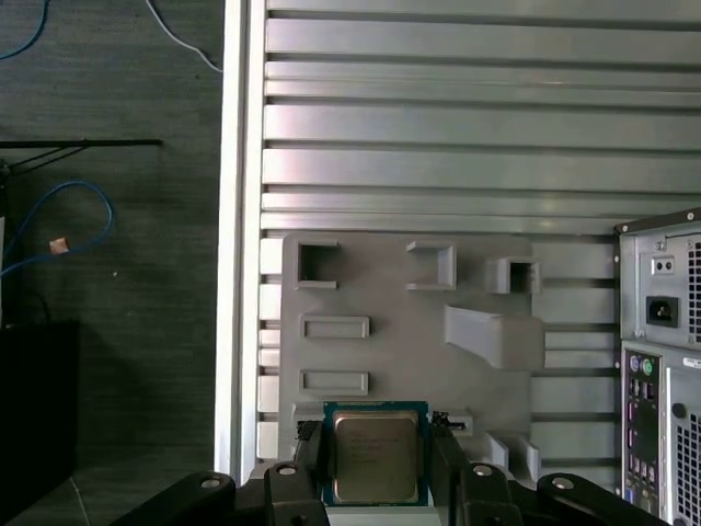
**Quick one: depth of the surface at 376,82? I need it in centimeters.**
~39.0 cm

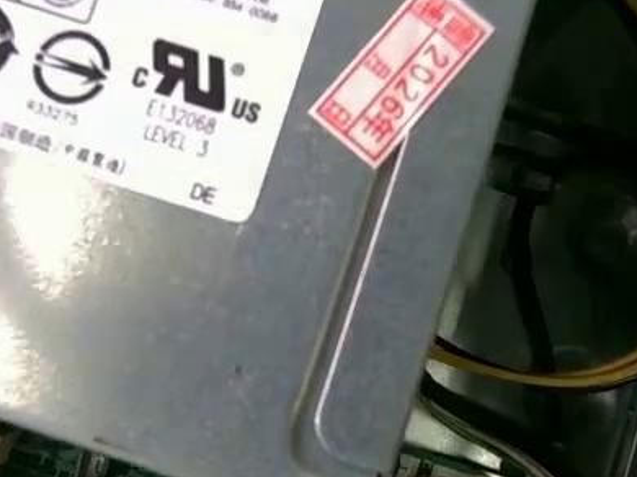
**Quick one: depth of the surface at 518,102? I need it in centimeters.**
~20.5 cm

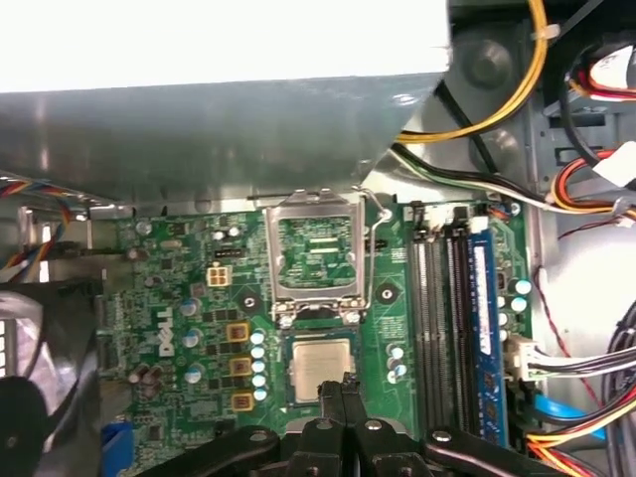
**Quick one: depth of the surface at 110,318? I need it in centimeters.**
~21.3 cm

